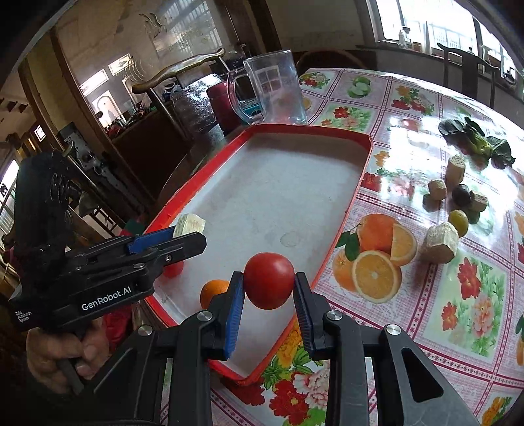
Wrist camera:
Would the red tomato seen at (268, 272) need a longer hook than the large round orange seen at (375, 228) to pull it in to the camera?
no
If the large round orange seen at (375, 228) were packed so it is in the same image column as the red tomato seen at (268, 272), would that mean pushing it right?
no
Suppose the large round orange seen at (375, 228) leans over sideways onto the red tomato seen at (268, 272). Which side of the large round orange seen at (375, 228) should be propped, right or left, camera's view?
left
